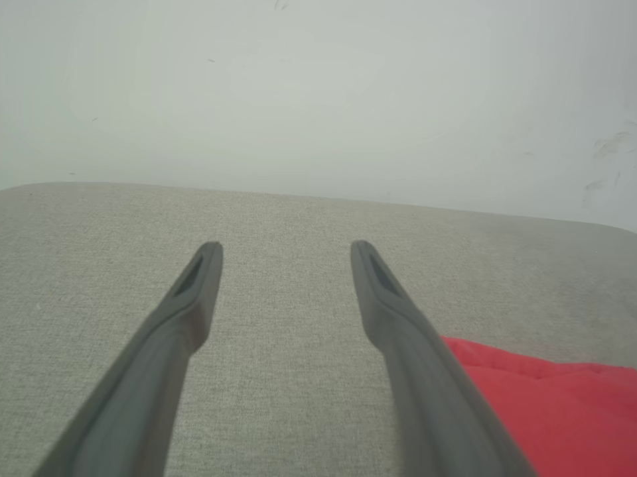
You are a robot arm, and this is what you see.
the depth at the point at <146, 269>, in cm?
Roughly 29.7 centimetres from the viewpoint.
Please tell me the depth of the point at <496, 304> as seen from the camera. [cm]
Roughly 33.1 centimetres from the viewpoint.
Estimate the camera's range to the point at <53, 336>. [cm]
Roughly 22.3 centimetres from the viewpoint.
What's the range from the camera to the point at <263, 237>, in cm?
37.1 centimetres from the camera.
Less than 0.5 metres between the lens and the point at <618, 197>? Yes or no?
no
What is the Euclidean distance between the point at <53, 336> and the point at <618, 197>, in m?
Straight line: 1.070 metres.
